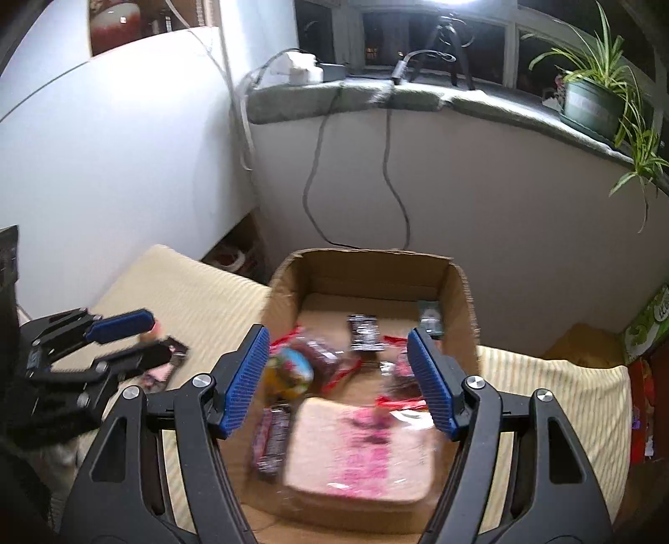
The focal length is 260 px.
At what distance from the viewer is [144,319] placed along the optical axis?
0.139 metres

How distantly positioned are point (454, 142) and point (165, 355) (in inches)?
18.20

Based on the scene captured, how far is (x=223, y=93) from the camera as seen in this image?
17.72 inches

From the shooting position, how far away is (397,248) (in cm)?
56.2

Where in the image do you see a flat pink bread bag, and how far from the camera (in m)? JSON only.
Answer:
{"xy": [364, 452], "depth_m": 0.140}

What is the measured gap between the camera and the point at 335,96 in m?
0.393

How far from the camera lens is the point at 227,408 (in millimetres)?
64

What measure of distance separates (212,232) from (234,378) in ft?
1.876

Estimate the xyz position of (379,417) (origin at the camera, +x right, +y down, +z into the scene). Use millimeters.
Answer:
(31, 109, 159)

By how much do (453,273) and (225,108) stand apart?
57.2cm

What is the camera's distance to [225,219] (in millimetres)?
601

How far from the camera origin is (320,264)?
10.43 inches

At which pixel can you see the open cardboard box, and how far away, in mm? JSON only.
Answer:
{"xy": [368, 268], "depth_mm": 259}

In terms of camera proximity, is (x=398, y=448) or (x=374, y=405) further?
(x=374, y=405)

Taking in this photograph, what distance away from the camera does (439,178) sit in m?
0.417

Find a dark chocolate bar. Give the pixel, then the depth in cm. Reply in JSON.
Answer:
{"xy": [272, 440], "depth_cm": 15.4}

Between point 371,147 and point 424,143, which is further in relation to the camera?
point 371,147

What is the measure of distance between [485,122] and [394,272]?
299mm

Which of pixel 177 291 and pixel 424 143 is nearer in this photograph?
pixel 177 291

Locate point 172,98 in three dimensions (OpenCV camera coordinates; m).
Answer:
(-0.318, -0.323, 0.348)
